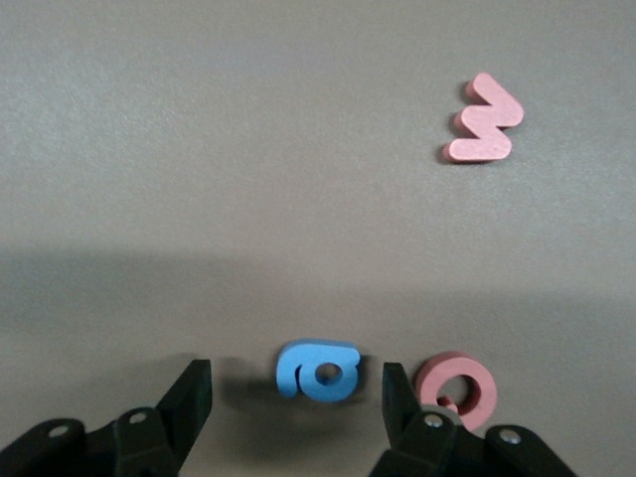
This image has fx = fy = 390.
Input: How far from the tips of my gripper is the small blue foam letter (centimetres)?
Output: 1.9 cm
